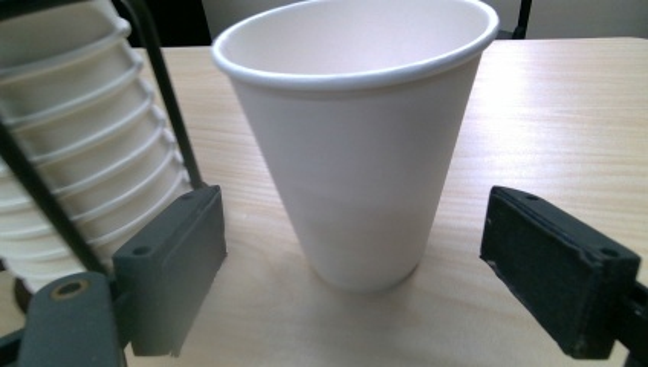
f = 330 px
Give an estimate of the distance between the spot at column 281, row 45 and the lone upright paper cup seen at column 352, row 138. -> 68 millimeters
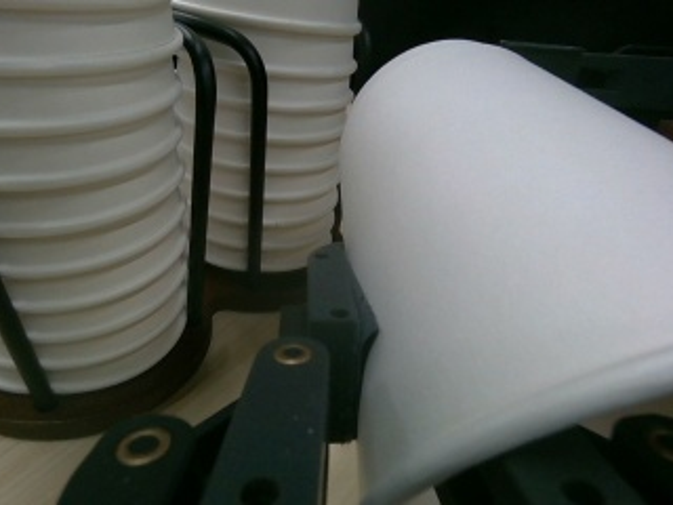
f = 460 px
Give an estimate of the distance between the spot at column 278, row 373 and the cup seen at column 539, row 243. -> 41 millimeters
